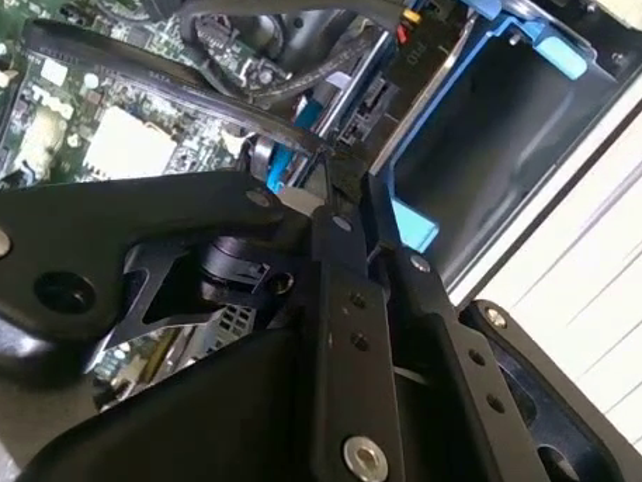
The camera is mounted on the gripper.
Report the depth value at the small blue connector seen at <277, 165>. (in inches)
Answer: around 9.0 inches
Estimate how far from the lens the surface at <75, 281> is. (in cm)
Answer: around 7.2 centimeters
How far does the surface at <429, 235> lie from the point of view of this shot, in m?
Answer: around 0.196 meters
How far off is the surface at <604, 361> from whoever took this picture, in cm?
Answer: around 40.0 centimeters
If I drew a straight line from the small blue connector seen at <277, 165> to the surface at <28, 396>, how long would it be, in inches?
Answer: around 6.7 inches
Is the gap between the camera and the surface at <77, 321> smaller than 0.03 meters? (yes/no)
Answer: no
